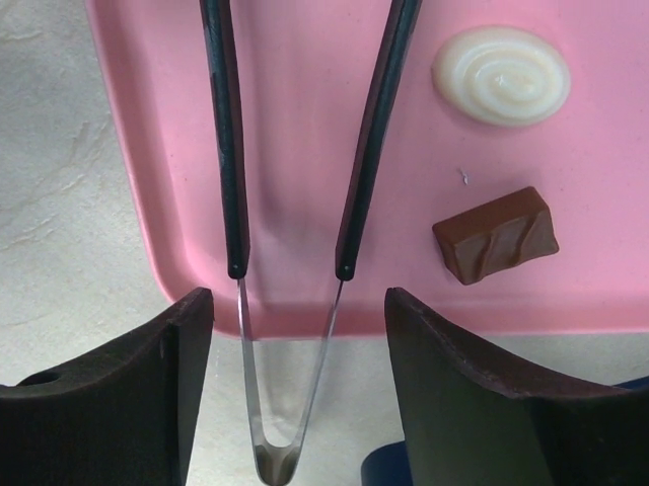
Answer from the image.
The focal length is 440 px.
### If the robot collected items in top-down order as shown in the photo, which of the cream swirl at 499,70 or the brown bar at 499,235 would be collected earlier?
the cream swirl

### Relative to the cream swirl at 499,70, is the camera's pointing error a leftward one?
yes

